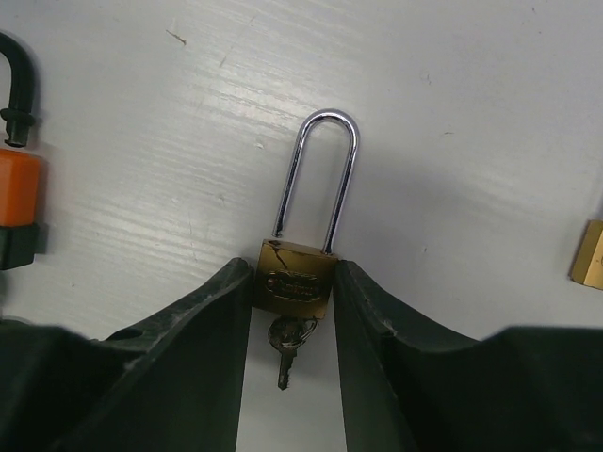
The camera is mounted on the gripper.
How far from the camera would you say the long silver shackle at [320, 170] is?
About 14.6 centimetres

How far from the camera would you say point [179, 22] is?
About 13.7 centimetres

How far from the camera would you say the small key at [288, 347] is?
About 15.1 centimetres

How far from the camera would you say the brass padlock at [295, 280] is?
About 14.1 centimetres

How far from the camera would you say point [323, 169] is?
About 14.6 centimetres

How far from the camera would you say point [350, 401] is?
About 10.5 centimetres

